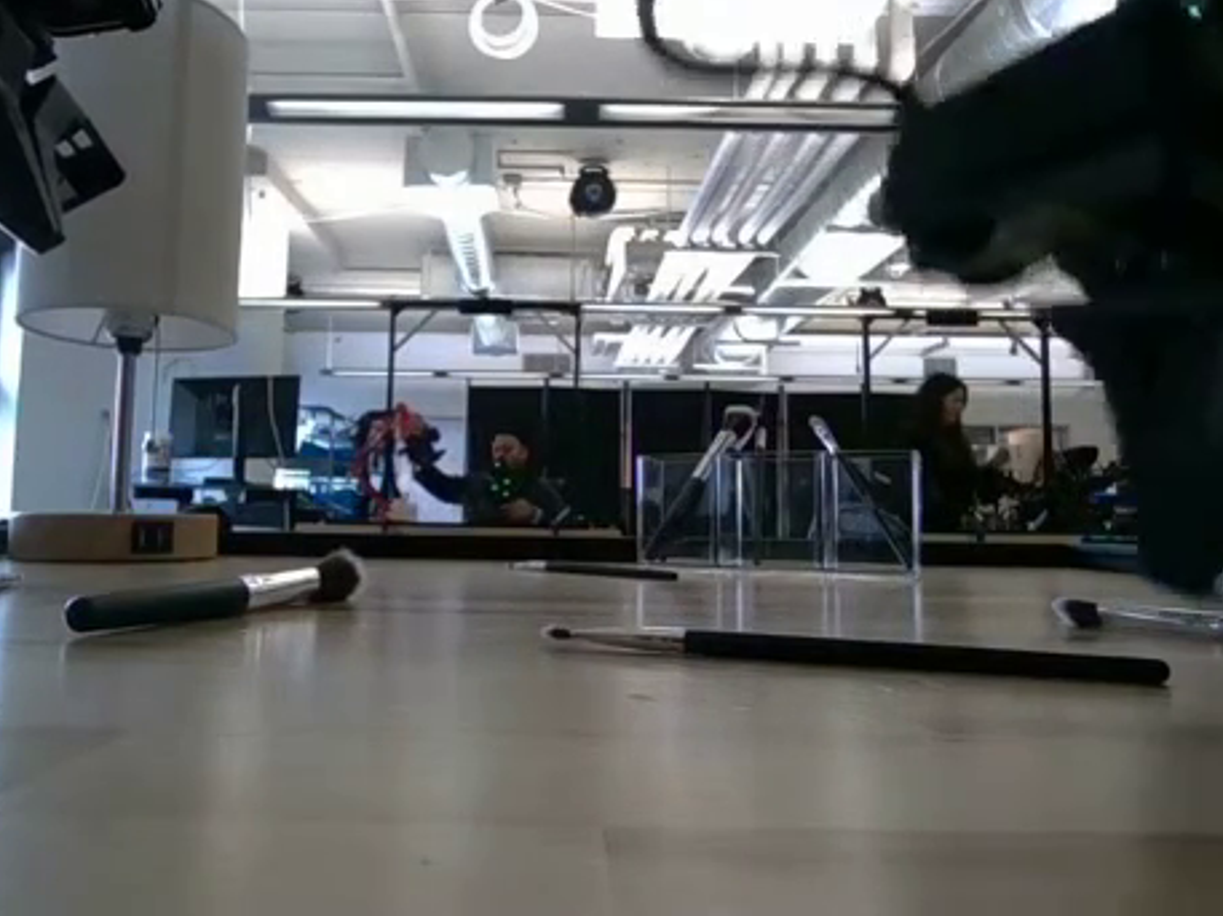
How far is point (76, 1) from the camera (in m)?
0.339
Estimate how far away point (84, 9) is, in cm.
34.4
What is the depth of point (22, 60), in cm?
34.9
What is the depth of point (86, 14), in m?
0.346
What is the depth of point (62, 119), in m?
0.346
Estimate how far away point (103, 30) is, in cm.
36.4
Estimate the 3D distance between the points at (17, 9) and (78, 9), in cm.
2.5
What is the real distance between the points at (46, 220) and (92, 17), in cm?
10.1
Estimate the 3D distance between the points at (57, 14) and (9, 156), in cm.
8.5
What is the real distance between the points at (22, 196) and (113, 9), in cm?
10.1
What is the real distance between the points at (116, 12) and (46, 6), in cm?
2.5
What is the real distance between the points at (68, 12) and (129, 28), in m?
0.026
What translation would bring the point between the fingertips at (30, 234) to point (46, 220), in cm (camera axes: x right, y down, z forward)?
0.3, -0.6, 0.4
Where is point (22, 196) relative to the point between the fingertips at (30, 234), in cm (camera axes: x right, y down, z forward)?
-0.1, -1.2, -0.4
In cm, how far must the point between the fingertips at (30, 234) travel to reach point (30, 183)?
1.8
